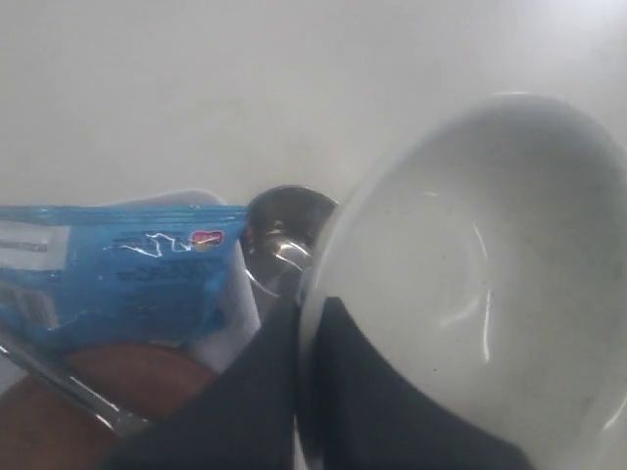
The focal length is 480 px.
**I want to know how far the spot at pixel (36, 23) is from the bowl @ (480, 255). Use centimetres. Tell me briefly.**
approx 38 cm

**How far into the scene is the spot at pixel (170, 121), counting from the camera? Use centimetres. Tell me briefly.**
37 cm, roughly.

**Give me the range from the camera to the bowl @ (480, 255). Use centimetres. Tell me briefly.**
Looks like 17 cm.

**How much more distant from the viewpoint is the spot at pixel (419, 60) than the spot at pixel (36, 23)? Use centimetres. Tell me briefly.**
About 6 cm.

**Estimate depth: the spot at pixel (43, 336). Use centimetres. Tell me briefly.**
Close to 22 cm.

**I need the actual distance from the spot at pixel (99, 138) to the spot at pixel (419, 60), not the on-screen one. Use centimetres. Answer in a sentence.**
That's roughly 28 cm.

